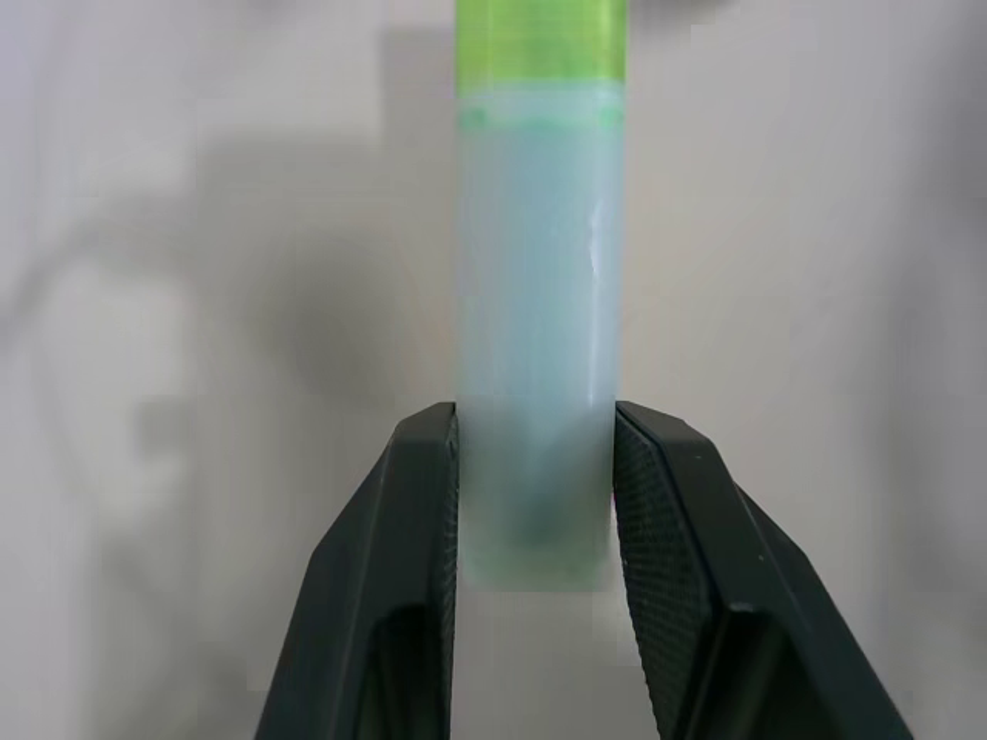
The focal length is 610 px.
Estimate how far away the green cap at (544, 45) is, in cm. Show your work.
Real span: about 2.4 cm
Opposite edges: (457, 45), (625, 45)
Apparent span = 625 - 457 = 168 px
Depth = focal length * real span / apparent span = 610 * 2.4 / 168 = 8.7 cm
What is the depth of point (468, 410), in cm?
9.2
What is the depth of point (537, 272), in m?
0.086
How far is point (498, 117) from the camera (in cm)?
8.5
